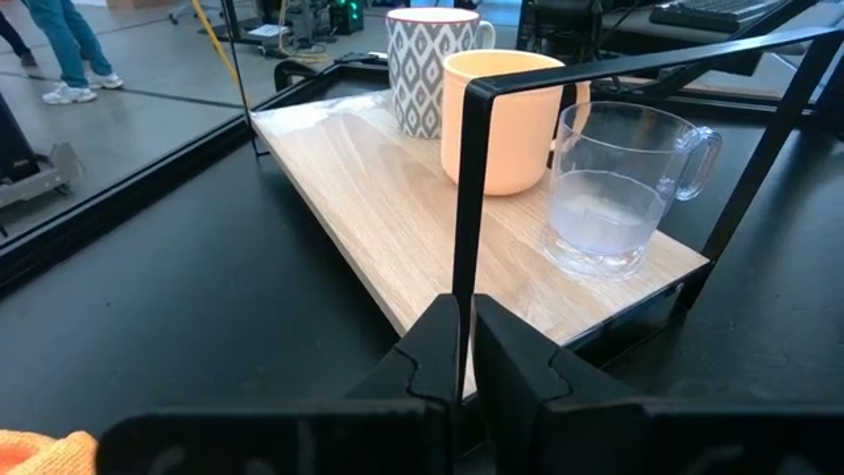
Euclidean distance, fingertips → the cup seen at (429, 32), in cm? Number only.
31.4

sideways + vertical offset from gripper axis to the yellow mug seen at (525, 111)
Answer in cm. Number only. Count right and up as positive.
[5.5, 4.0]

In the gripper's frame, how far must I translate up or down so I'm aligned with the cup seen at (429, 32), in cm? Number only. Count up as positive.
9.9

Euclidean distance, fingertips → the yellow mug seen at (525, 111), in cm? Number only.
21.0

